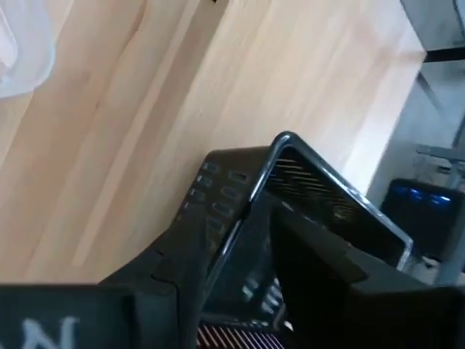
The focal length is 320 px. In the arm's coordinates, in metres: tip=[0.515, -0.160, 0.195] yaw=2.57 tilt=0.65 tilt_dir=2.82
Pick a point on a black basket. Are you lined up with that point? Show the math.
Black basket: pixel (250, 178)
Where the gripper would land, going straight down: (157, 194)
Error right in the picture: about 0.016 m
Error up in the picture: about 0.014 m
Picture right, in the arm's axes = (cos(yaw), sin(yaw)) = (cos(2.57), sin(2.57)) = (-0.841, 0.541)
Picture up, in the arm's axes = (-sin(yaw), cos(yaw)) = (-0.541, -0.841)
Move = error right * picture right + error up * picture up = 0.016 * (-0.841, 0.541) + 0.014 * (-0.541, -0.841) = (-0.021, -0.003) m
Target = tip + move = (0.515, -0.160) + (-0.021, -0.003) = (0.494, -0.163) m
Distance to move = sqrt((-0.021)^2 + (-0.003)^2) = 0.021 m
Lined up (within 0.02 m)? 0.021 >= 0.02, so no
